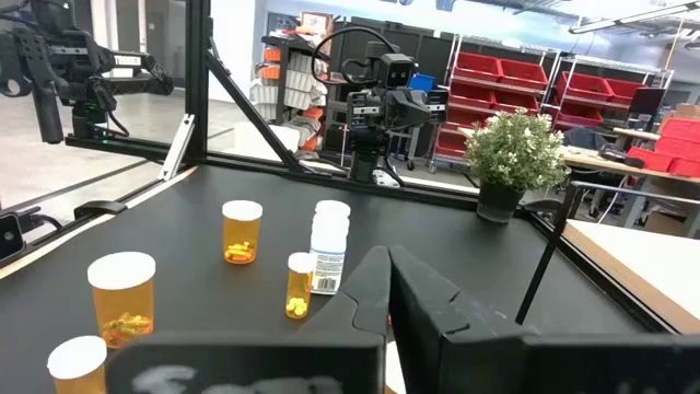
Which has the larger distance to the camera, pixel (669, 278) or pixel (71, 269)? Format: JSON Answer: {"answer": "pixel (71, 269)"}
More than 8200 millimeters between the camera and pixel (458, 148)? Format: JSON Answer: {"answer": false}
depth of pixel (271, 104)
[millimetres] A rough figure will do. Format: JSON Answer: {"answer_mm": 2776}
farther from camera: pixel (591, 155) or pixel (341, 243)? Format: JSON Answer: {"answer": "pixel (591, 155)"}
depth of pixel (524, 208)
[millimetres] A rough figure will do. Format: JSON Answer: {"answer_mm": 747}
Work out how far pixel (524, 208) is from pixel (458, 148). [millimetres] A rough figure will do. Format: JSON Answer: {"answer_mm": 4078}
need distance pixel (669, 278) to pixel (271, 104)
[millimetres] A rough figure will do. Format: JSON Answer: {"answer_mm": 2803}
